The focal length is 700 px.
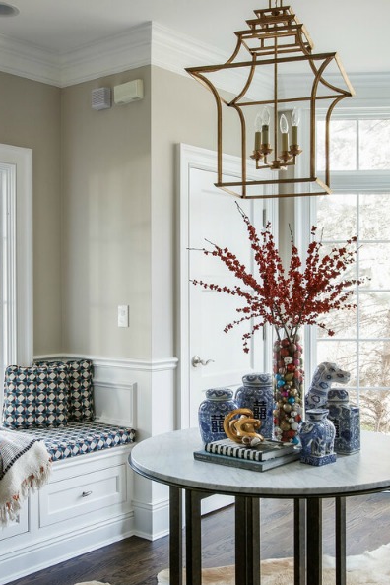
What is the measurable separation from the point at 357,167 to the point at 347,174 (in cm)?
11

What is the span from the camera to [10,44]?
4.04 meters

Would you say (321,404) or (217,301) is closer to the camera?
(321,404)

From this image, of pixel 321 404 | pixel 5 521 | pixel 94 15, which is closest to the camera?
pixel 321 404

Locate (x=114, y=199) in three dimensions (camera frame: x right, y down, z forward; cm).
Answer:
(-47, -54, 410)

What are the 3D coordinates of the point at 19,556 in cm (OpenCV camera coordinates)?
(-84, 126, 328)

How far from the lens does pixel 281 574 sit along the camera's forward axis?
318 centimetres

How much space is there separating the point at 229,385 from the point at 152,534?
1102mm

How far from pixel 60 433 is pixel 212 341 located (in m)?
1.11

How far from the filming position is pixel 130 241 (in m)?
4.01

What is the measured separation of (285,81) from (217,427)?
3.26m

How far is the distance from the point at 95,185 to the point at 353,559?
8.34ft

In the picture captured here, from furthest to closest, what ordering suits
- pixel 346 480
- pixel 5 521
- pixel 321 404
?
pixel 5 521 → pixel 321 404 → pixel 346 480

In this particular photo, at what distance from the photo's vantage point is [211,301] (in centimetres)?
432

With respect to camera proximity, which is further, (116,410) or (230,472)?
(116,410)

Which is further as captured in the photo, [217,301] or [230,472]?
[217,301]

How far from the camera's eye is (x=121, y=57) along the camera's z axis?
4.05 meters

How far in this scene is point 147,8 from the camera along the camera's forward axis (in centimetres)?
363

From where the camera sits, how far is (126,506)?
3866 millimetres

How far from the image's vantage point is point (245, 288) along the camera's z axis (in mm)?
4601

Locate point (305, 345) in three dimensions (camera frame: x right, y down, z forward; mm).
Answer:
(786, 375, 4913)

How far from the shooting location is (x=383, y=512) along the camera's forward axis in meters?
4.15

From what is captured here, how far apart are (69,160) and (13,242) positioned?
0.65m
